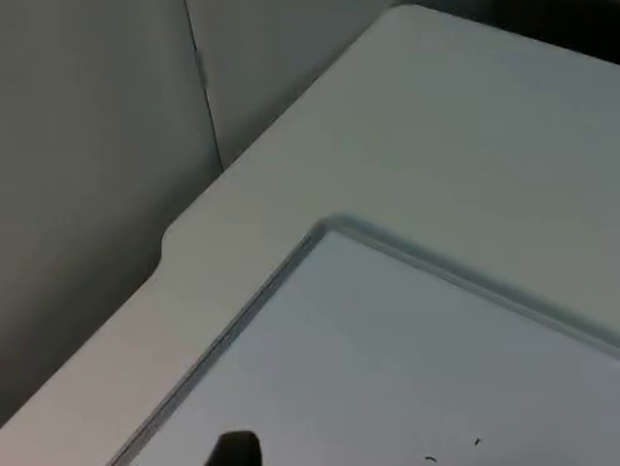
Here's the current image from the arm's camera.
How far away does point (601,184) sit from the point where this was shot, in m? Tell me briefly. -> Point (601,184) sits about 0.797 metres away.
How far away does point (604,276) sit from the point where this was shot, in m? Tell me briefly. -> Point (604,276) sits about 0.724 metres away.
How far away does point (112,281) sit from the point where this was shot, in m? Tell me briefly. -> Point (112,281) sits about 0.827 metres away.
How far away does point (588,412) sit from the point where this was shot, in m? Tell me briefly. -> Point (588,412) sits about 0.632 metres away.
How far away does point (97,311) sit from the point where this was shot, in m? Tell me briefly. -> Point (97,311) sits about 0.825 metres away.
